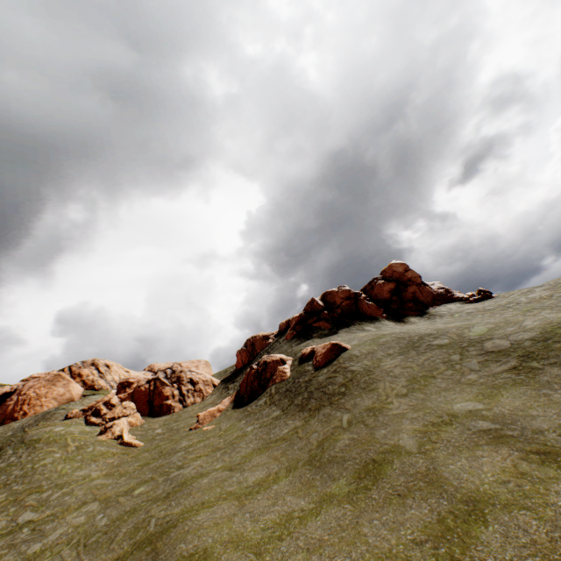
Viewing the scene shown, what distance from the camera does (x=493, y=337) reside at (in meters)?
16.4

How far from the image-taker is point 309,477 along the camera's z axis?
35.1 feet

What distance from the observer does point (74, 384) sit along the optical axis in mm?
37312

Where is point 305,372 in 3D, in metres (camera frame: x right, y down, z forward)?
(1.94, 7.11, 21.78)

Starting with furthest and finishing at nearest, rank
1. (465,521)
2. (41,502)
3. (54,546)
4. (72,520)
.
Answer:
(41,502)
(72,520)
(54,546)
(465,521)

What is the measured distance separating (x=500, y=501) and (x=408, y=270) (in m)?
33.6

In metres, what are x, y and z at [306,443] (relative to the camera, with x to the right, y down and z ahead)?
(1.22, 7.69, 13.20)

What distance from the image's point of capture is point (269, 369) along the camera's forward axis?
25578mm

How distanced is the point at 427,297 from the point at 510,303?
33.7 feet

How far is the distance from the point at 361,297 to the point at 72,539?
2888 centimetres

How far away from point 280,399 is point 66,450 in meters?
16.3

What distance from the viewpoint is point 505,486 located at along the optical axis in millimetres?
7418

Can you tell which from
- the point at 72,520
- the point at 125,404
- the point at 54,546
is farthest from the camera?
the point at 125,404

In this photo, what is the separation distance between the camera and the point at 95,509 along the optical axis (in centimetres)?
1375

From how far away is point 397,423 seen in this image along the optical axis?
11.8 m

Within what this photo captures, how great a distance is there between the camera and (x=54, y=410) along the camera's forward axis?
30281mm

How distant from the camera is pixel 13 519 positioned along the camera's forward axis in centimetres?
1429

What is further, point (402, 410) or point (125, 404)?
point (125, 404)

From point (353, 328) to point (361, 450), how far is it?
18097 millimetres

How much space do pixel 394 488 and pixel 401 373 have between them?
8387 millimetres

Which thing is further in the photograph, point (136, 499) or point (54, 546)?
point (136, 499)

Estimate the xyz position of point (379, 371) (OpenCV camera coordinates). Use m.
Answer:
(6.00, 5.52, 17.06)

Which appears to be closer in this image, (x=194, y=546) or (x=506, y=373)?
(x=194, y=546)
